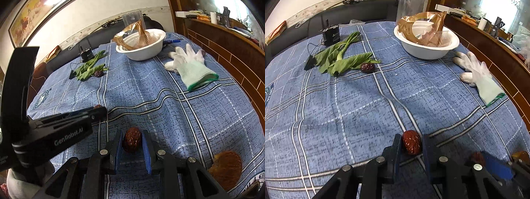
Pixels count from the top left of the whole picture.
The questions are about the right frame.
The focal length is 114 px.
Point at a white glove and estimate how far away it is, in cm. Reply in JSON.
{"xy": [481, 75], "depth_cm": 20.1}
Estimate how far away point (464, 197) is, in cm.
4.2
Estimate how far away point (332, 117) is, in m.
0.125
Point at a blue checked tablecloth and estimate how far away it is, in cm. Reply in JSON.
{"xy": [357, 103], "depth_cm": 14.4}
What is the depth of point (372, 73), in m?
0.185
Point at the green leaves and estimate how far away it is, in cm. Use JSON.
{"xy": [342, 61], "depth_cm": 17.2}
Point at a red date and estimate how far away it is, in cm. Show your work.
Location: (411, 141)
Edge pixels: (409, 130), (414, 155)
Size in the image = sqrt((414 - 409)**2 + (155 - 130)**2) = 25 px
True size ~ 2.8 cm
Depth = focal length * true size / size in the image = 114 * 2.8 / 25 = 12.8 cm
